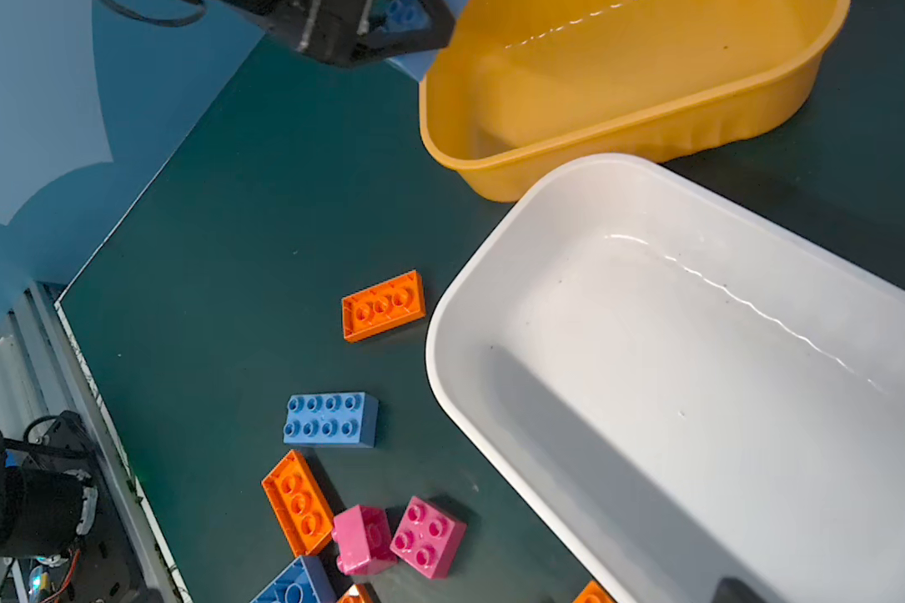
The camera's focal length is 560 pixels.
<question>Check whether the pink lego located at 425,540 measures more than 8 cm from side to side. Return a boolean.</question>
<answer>False</answer>
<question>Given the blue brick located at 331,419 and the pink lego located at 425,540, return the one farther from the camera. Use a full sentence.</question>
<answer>Measured from the camera, the farther of the blue brick located at 331,419 and the pink lego located at 425,540 is the blue brick.</answer>
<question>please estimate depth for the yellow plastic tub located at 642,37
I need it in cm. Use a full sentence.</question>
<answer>The camera is separated from the yellow plastic tub located at 642,37 by 40.2 cm.</answer>
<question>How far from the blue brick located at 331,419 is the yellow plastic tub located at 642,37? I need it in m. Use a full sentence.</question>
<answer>distance from the yellow plastic tub located at 642,37 to the blue brick located at 331,419 is roughly 0.335 m</answer>
